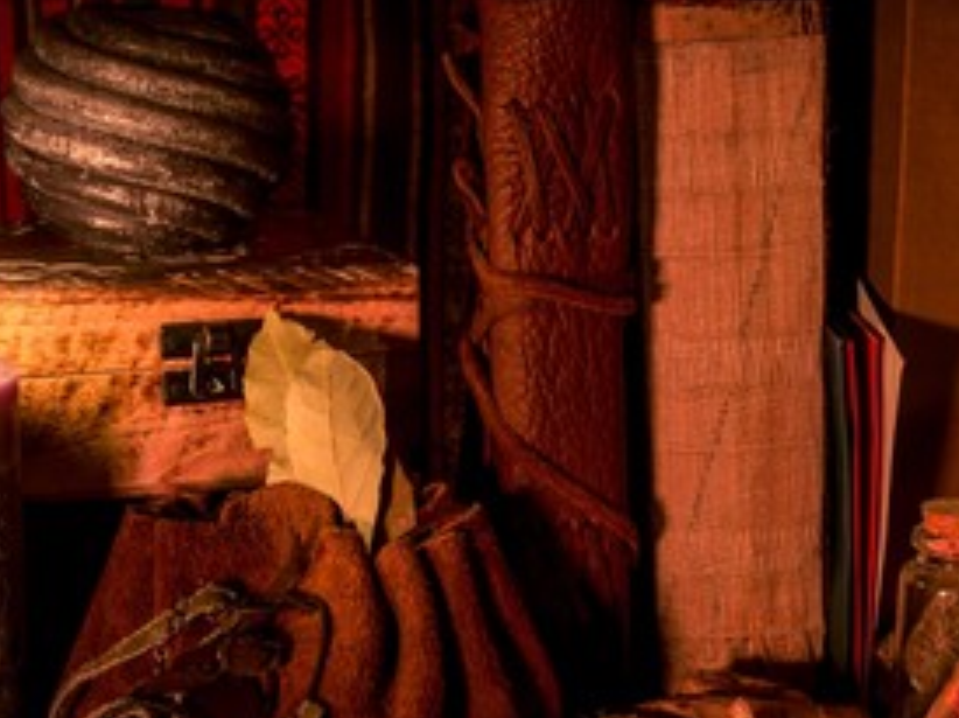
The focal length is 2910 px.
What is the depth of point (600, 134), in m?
0.942
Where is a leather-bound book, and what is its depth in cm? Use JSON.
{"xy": [558, 313], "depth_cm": 95.1}
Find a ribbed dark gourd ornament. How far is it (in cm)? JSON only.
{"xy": [148, 127], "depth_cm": 95.9}
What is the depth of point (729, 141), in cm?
96.2
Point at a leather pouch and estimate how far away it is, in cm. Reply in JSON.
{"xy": [302, 646], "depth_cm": 89.6}
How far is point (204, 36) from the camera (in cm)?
96.9
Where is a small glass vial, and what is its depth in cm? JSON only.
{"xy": [946, 635], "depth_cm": 94.5}
